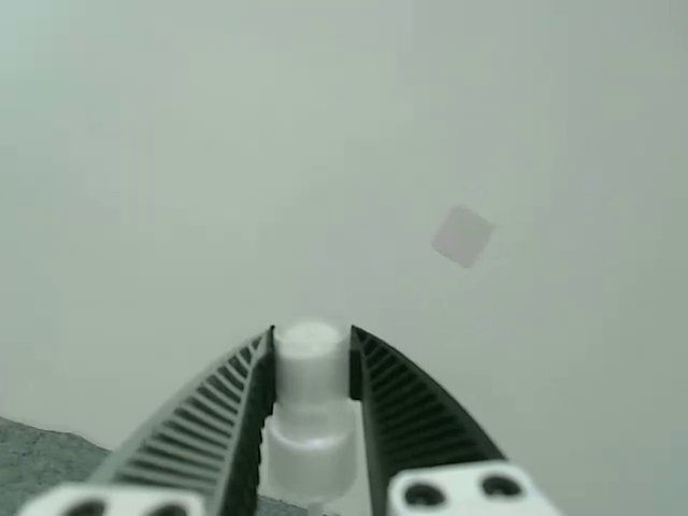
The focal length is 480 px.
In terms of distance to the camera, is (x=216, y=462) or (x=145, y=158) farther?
(x=145, y=158)

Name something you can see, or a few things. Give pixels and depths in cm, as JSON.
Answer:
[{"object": "pale wall", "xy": [216, 161], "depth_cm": 48.2}]

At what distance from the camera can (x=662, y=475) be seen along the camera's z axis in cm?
60.8

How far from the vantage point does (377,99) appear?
0.492 meters

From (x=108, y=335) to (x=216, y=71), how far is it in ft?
0.931

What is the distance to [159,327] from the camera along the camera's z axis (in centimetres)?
49.9

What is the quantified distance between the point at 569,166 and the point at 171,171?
41.6 centimetres

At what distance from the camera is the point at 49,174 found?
0.462 m

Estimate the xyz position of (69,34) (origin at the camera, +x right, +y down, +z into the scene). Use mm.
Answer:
(-247, -207, 441)

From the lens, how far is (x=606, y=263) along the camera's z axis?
55.2 centimetres

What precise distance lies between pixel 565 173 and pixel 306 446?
0.494m

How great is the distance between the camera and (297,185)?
0.497m

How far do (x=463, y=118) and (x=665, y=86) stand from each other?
0.732 ft

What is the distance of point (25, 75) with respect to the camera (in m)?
0.445

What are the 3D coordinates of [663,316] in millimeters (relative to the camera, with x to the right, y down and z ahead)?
(377, 63, 570)

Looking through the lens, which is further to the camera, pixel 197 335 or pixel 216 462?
pixel 197 335

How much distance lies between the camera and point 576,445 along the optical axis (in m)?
0.586
